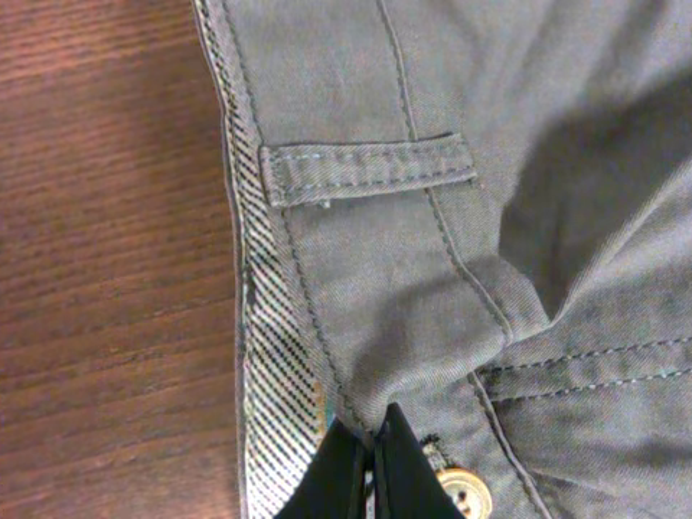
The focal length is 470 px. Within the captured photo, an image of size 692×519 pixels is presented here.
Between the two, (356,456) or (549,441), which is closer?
(356,456)

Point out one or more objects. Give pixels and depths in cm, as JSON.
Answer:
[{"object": "pale button", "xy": [462, 492], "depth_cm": 11.8}]

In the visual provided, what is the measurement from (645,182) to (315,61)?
0.326 feet

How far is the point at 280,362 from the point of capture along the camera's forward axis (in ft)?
0.395

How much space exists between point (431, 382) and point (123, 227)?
0.296 ft

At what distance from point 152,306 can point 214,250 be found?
2.1cm

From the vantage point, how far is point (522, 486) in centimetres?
12.4

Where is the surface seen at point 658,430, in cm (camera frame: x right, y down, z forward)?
(8.9, 4.9, 12.7)

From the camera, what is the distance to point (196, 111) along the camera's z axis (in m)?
0.127

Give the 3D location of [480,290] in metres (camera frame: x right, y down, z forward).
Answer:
(0.037, 0.009, 0.128)

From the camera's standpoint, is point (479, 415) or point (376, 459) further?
point (479, 415)

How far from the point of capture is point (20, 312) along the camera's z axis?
4.88 inches

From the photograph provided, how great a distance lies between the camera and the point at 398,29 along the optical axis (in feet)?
0.425

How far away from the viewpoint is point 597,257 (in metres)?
0.127

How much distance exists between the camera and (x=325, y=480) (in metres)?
0.063

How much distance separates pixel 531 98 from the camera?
0.434 feet

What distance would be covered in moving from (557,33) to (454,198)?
0.058 metres

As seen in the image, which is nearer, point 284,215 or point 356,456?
point 356,456
